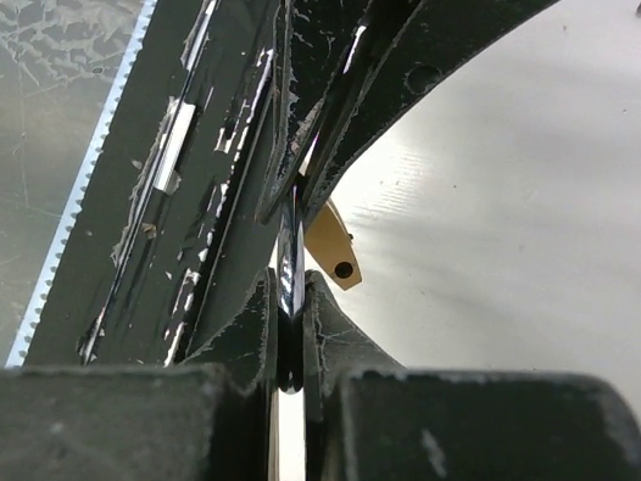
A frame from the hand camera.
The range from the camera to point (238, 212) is 341 millimeters.
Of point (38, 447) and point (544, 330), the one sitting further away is point (544, 330).
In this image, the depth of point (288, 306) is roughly 109 millimeters.
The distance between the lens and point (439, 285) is 296 millimeters.
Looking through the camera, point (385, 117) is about 128 millimeters away.
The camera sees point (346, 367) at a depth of 77 millimeters.
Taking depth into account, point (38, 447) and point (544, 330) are 292 millimeters apart.
